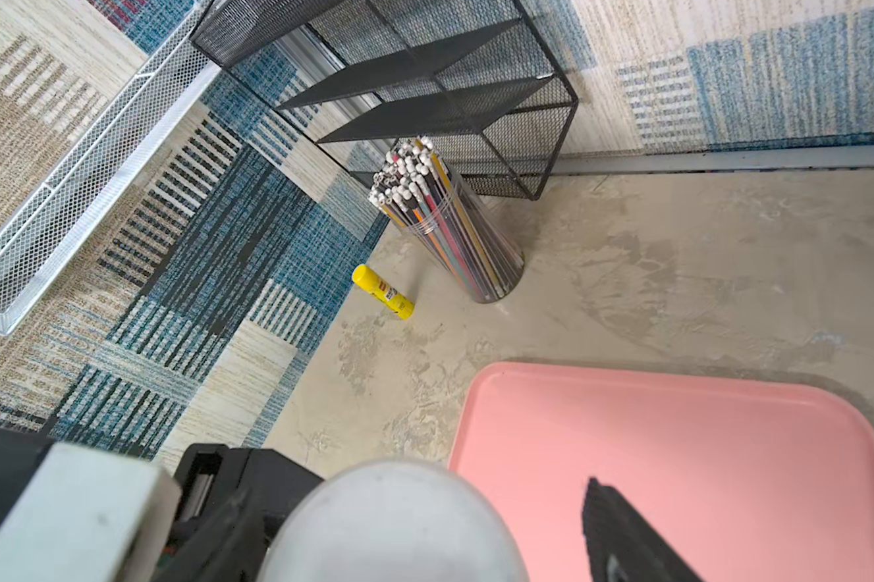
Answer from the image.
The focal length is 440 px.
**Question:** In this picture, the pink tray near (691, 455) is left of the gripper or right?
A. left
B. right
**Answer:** B

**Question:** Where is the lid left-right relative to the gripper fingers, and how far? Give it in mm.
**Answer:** Left by 8mm

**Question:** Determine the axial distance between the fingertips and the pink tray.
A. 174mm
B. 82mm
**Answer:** A

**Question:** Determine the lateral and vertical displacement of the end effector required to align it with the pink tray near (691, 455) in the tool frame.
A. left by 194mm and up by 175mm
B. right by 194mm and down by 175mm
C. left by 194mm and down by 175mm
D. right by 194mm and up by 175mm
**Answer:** B

